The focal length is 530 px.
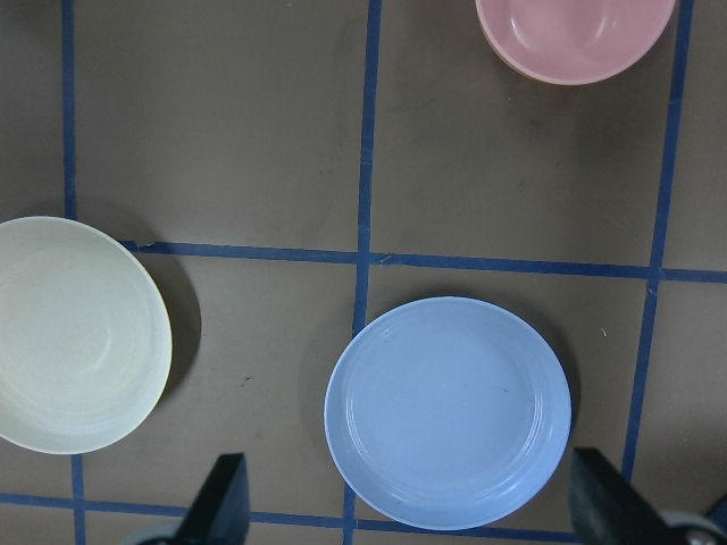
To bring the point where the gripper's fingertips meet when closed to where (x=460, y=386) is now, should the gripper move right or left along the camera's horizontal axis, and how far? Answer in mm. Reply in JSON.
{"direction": "right", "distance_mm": 69}

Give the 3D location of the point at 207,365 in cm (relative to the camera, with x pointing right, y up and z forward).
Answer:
(-13.8, -8.0, 45.9)

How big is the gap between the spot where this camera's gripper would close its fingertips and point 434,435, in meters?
0.314

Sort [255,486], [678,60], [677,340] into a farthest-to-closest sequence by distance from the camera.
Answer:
1. [255,486]
2. [677,340]
3. [678,60]

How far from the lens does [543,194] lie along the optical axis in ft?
1.407

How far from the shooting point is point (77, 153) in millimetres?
437

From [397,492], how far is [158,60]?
16.29 inches

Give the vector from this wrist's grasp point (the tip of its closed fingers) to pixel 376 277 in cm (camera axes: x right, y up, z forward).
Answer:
(-0.3, 5.3, 28.4)

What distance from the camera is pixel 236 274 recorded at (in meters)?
0.447

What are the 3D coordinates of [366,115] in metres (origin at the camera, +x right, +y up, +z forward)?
(0.000, 0.127, 0.425)

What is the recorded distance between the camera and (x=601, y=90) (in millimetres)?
416

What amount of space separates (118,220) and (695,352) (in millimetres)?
497

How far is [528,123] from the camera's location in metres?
0.421

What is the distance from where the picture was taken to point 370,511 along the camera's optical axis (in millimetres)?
474

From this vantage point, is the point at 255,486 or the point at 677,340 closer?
the point at 677,340

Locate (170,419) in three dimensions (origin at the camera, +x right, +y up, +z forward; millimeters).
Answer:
(-172, -130, 467)

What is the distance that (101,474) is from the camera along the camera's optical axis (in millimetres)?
477

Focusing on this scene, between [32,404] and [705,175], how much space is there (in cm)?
59.9

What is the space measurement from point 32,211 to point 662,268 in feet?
1.734

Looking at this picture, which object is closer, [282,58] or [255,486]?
[282,58]

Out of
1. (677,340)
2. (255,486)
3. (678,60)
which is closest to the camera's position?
(678,60)

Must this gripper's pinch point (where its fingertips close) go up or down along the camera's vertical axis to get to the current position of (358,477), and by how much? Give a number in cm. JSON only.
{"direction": "down", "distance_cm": 11.9}

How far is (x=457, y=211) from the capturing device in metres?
0.434

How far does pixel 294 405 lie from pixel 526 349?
20.4 centimetres

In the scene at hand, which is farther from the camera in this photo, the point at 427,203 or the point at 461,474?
the point at 461,474

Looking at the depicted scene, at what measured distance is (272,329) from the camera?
453 mm

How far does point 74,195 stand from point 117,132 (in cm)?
6.6
